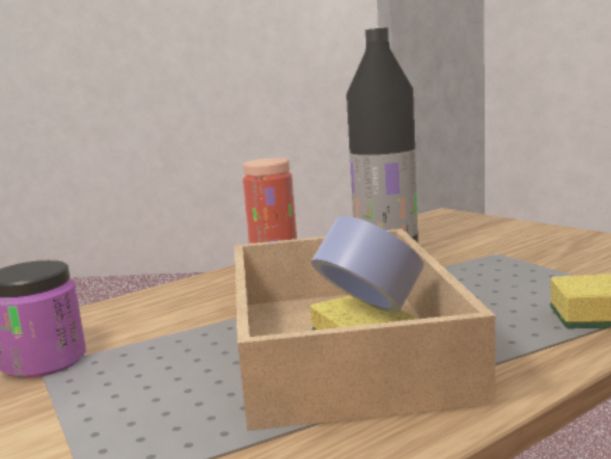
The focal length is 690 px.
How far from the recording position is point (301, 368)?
0.529 m

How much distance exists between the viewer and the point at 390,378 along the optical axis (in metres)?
0.538

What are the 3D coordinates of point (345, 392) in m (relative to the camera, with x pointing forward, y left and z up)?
(0.537, -0.031, -0.127)

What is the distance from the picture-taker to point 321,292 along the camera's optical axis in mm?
824

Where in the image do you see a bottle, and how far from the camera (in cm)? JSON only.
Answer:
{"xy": [383, 139], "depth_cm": 89.1}

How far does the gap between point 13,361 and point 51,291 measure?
0.077 meters

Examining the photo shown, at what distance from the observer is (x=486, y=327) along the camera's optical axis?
1.763 ft

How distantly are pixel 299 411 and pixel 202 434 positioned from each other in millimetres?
78

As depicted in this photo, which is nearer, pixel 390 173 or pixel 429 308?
pixel 429 308

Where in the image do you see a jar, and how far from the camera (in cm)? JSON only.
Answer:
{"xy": [34, 319], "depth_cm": 64.5}

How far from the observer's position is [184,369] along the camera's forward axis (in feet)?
2.154

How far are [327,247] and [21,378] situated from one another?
330mm

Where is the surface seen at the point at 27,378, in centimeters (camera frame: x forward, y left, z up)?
(66.2, 27.3, -14.6)

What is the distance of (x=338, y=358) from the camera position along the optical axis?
53.0cm

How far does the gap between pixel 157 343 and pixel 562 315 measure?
41.8 centimetres

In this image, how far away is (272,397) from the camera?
532 mm

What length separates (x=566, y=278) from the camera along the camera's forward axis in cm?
73.1
